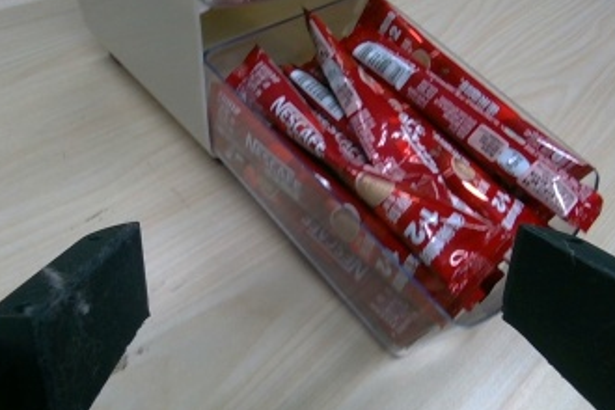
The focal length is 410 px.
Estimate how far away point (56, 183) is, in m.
0.234
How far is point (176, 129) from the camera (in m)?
0.268
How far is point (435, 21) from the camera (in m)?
0.383
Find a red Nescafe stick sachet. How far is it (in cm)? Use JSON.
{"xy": [526, 170], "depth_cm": 18.5}
